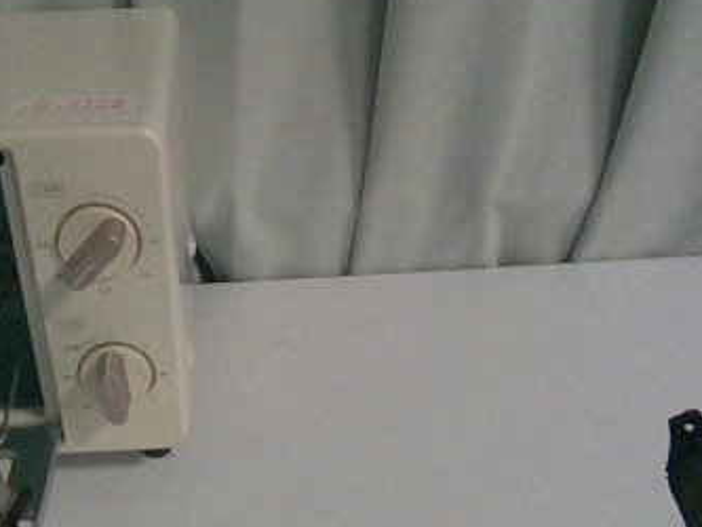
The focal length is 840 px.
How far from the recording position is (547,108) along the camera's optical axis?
1.910 feet

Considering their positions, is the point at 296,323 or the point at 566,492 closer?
the point at 566,492

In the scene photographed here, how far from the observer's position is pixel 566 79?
57.4 centimetres

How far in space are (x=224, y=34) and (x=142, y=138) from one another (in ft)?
0.632

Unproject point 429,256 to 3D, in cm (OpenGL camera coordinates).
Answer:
(5.6, 0.6, -63.8)

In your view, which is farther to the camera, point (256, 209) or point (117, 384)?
point (256, 209)

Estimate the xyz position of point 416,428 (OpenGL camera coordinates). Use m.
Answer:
(0.036, -0.095, -0.494)

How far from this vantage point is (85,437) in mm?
407

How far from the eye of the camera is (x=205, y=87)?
523mm

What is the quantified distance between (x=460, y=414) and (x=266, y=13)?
0.873ft

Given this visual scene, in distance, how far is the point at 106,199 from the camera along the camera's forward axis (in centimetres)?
34.4

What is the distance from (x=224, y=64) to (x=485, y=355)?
0.252 meters

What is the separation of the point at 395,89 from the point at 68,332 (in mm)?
267

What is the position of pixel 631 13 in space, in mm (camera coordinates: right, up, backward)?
(175, 159, -561)

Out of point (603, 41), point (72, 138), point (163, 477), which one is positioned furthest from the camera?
point (603, 41)

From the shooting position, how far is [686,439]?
105 mm

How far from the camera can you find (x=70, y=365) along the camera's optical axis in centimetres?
38.1

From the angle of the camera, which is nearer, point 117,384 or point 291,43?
point 117,384

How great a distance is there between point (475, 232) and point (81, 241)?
0.345m

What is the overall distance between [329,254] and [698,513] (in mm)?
522

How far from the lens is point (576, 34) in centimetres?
55.7

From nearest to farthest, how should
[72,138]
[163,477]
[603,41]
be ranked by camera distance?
[72,138] → [163,477] → [603,41]

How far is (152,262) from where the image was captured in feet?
1.193
